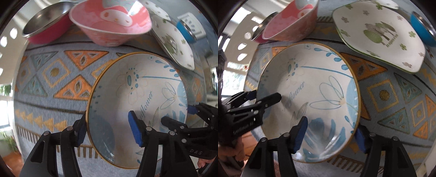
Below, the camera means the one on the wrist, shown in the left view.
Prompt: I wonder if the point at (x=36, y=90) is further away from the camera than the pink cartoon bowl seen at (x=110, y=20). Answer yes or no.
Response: no

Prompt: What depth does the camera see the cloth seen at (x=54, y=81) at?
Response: 13.2 cm

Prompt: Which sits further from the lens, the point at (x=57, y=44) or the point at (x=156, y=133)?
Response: the point at (x=57, y=44)

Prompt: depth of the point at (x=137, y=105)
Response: 13.6 cm

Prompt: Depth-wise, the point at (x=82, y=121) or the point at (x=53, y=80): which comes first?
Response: the point at (x=82, y=121)

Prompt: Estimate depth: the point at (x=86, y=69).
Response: 14.2 cm

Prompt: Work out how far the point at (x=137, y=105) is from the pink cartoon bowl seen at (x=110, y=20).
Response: 21.3 cm

